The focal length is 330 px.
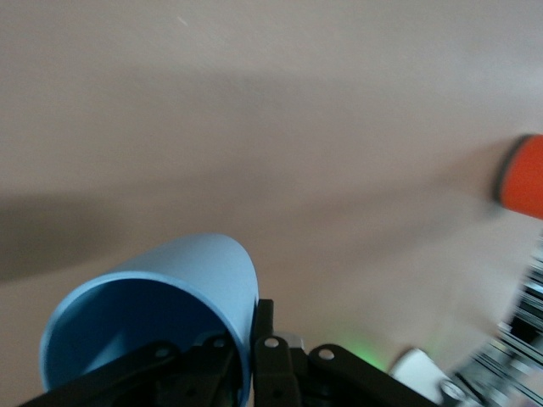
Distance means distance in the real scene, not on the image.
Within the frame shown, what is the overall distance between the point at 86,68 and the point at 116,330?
0.20m

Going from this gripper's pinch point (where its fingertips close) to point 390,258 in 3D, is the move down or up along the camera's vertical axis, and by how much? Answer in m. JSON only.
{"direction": "down", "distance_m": 0.030}

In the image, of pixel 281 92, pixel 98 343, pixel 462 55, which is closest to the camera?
pixel 98 343

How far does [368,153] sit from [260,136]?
0.18 meters

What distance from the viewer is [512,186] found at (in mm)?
705

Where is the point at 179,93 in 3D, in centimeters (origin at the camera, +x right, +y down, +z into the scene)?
(-8.6, -10.3, 29.7)

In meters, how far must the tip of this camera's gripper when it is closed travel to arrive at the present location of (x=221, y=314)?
0.06

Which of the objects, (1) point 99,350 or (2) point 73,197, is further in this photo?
(2) point 73,197

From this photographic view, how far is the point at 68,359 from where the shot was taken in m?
0.13

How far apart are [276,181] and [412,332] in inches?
23.38

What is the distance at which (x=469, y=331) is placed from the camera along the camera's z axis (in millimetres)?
1001

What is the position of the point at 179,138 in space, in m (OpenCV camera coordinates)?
(-0.090, -0.065, 0.311)

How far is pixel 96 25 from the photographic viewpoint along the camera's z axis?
0.809 feet

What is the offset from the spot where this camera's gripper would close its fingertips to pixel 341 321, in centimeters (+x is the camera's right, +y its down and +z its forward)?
(12.9, 14.0, 41.5)

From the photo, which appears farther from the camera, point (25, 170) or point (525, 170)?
point (525, 170)

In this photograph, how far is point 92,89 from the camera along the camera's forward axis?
259 millimetres

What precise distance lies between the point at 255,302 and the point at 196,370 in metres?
0.06

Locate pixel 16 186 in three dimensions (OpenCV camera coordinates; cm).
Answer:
(-20.1, -1.6, 25.4)

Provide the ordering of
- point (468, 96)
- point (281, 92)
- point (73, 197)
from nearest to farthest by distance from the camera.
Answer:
point (73, 197) < point (281, 92) < point (468, 96)

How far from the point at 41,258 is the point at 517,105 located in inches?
32.70

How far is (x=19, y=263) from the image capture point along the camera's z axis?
0.895 feet

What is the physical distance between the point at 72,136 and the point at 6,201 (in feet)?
0.23

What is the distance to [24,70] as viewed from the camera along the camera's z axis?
23.3cm

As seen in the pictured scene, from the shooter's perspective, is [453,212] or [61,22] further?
[453,212]

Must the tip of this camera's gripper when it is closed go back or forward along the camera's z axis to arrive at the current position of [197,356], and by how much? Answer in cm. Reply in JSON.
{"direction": "back", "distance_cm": 5.2}

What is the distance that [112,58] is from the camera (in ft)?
0.85

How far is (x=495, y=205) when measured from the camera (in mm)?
775
